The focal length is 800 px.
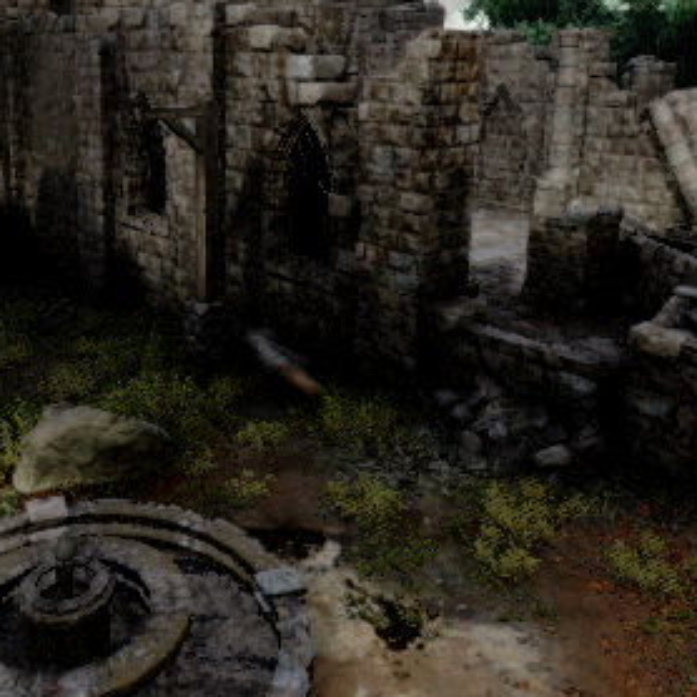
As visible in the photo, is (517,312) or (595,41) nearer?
(517,312)

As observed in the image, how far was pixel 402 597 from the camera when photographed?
27.8 ft

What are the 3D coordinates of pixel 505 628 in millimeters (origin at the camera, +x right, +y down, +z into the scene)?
(1389, 2454, 8194)

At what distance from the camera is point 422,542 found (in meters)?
9.25

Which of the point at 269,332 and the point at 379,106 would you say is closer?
the point at 379,106

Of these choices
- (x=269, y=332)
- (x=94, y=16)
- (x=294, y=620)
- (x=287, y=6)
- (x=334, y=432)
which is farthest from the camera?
(x=287, y=6)

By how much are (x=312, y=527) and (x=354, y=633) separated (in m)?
1.77

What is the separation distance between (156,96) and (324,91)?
5.41 meters

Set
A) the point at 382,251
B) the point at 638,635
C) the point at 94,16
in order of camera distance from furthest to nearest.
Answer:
the point at 94,16 → the point at 382,251 → the point at 638,635

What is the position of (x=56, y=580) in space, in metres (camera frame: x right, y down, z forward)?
(-2.51, 1.90, 7.12)

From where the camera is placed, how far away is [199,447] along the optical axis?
37.5 feet

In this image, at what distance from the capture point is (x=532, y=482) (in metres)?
10.0

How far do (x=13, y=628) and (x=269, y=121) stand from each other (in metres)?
10.2

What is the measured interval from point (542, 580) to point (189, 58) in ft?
38.3

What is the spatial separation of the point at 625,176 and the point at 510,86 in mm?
5017

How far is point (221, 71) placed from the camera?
15120 millimetres

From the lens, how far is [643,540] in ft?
30.5

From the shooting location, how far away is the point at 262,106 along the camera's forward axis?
14.7m

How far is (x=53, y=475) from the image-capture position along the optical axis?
10.4 metres

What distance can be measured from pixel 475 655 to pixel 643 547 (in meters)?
2.57

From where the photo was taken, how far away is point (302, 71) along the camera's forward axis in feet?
44.9

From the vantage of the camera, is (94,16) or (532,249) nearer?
(532,249)

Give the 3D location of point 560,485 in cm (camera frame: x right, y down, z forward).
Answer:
(245, 148, 1024)
